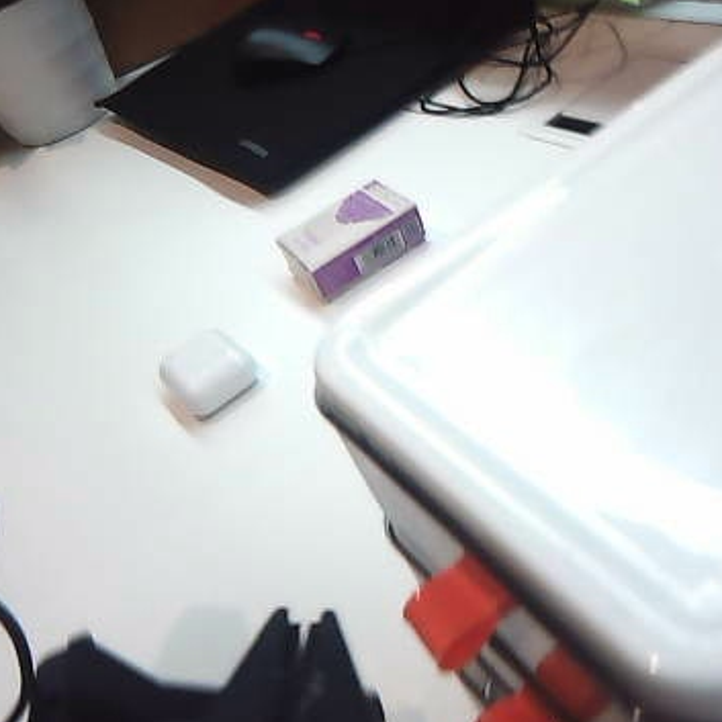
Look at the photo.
real length of the purple-labelled box at pixel <352, 242> in inches? No need to be exact. Don't use digits.
=> Three inches.
Now find how far the potted plant at pixel <13, 25> is from the purple-labelled box at pixel <352, 242>. In inches, please. No need to be exact. Don't use digits.
=> Twenty inches.
Compute the depth of the purple-labelled box at pixel <352, 242> in camera coordinates. In inches, please. No need to be exact. Don't use digits.
=> Twenty-one inches.
Compute the depth of the laptop at pixel <324, 68> in camera coordinates. In inches, please. No need to be exact. Don't use digits.
=> Thirty inches.
Find the depth of the white oblong case at pixel <209, 373>. In inches, please. No need to be exact. Don't use digits.
=> Nineteen inches.
